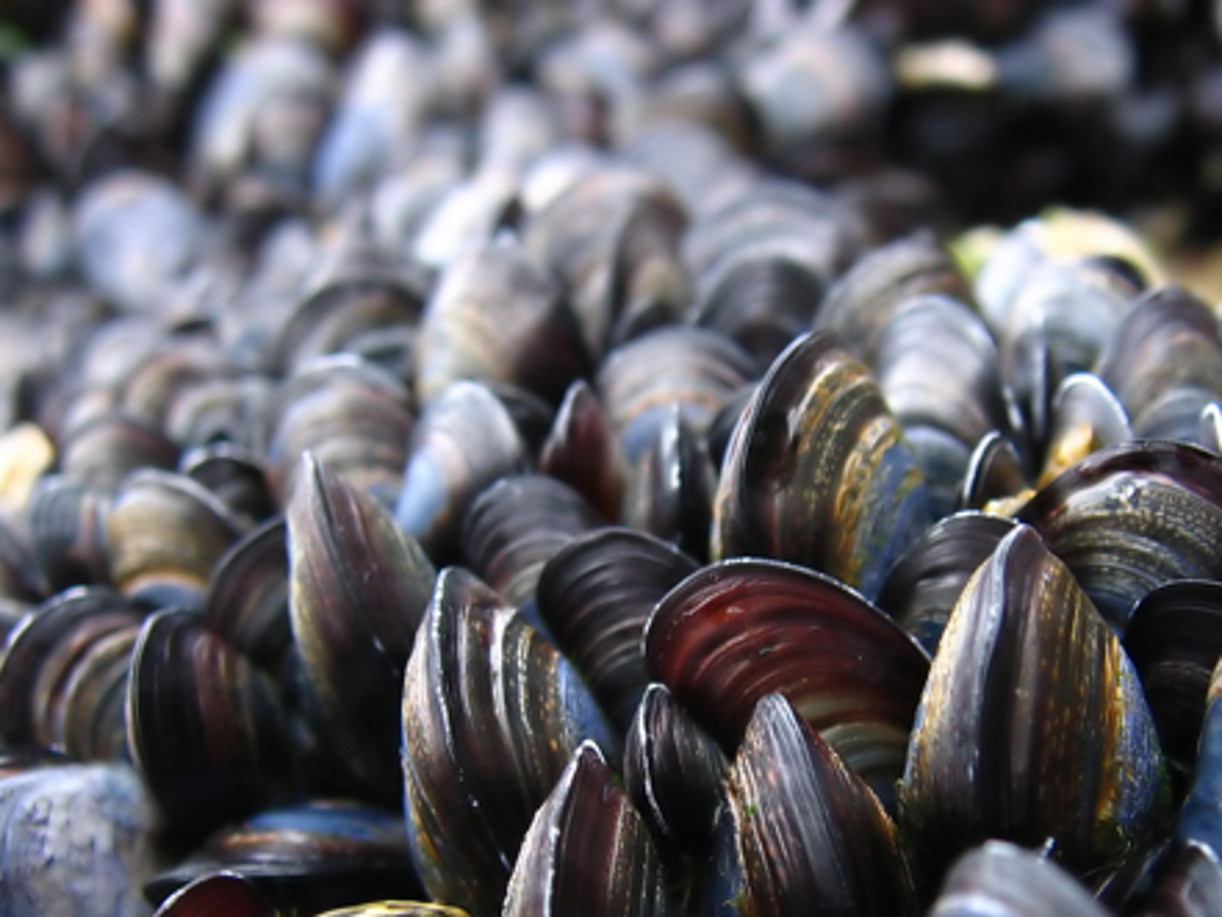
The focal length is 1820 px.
(1) i need the depth for the dark brown mussel shell located at (1032,727)
I need it in cm.
Solution: 16.7
(2) The dark brown mussel shell located at (1032,727) from the point at (1195,907), distance (cm)?
Solution: 2.2
(3) Compare the point at (1195,907) with the point at (472,777): which one is closer to the camera?
Solution: point at (1195,907)
(4) Camera distance of the point at (54,915) (cm)?
Solution: 20.4
